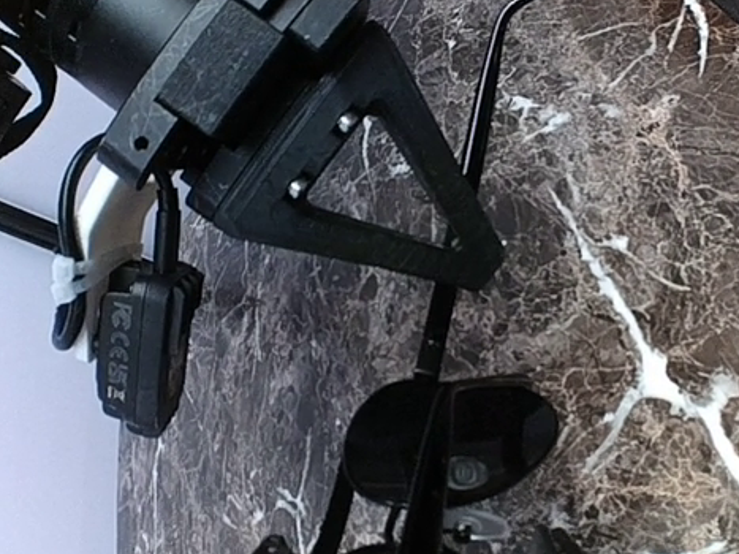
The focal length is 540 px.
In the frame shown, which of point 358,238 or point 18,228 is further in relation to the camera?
point 18,228

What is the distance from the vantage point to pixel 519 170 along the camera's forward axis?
256 mm

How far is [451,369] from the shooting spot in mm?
250

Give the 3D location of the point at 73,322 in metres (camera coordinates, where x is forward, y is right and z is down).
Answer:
(0.141, -0.085, 0.013)

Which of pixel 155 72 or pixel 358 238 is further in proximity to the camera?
pixel 358 238

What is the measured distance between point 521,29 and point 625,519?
263 mm

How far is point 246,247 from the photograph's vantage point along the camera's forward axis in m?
0.469

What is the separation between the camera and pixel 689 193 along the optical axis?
0.183 m

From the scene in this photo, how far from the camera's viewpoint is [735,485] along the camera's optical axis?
0.456ft

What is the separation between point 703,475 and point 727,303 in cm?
6.0

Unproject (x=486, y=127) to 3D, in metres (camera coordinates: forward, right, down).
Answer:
(0.280, 0.062, -0.080)

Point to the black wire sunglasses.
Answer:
[450, 442]

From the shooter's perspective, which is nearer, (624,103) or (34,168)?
(624,103)

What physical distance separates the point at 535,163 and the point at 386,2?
26.4cm

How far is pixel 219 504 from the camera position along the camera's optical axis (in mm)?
375

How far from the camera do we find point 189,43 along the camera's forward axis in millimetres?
101

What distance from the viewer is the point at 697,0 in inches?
7.84

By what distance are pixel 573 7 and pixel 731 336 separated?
19.9 centimetres
